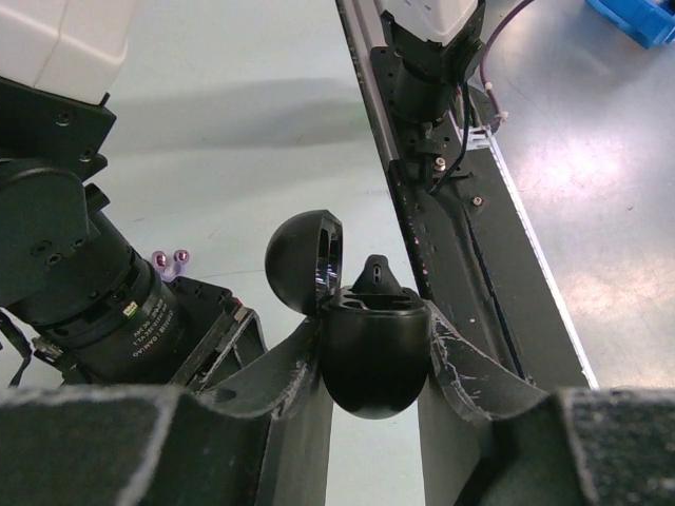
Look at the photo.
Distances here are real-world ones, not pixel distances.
Can you measure pixel x=558, y=253 to pixel x=475, y=39? Answer: 22.0 cm
Checking: how far is pixel x=475, y=39 from my camera right now? Answer: 38.3 cm
Who is nearer to the camera, pixel x=619, y=76 or the open charging case at pixel x=374, y=364? Answer: The open charging case at pixel x=374, y=364
How far into the scene is pixel x=558, y=253, counting from the camera? Answer: 43.7 cm
Which is nearer to us in this shot, pixel x=618, y=167 or pixel x=543, y=311? Answer: Pixel x=543, y=311
What's the z-distance of pixel x=224, y=114 from the camera? Answer: 48.5 cm
